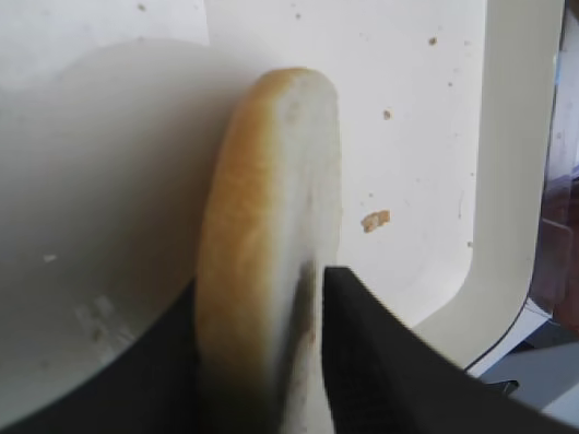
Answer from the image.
Question: Need depth of the point at <345, 143> from the camera. I need it in centimetres. Reply in plain English.
Answer: About 17 cm.

Question: Need depth of the point at <94, 106> from the camera. I need it in centimetres. Reply in plain English.
Answer: About 12 cm.

Question: Need depth of the point at <564, 250> from the camera. I need it in centimetres. Reply in plain English.
Answer: About 24 cm.

